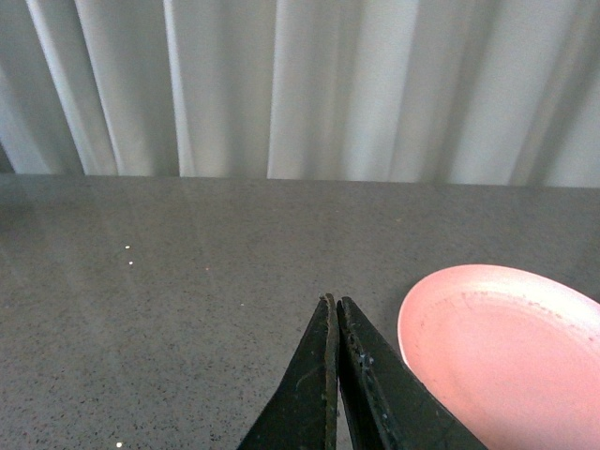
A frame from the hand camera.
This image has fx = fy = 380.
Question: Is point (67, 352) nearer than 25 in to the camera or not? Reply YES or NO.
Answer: YES

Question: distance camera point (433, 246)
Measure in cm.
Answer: 50.3 cm

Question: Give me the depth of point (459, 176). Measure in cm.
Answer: 66.4 cm

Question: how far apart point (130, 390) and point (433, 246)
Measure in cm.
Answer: 39.2 cm

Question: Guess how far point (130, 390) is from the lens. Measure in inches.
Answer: 12.6 in

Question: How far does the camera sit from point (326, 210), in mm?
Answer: 582 mm

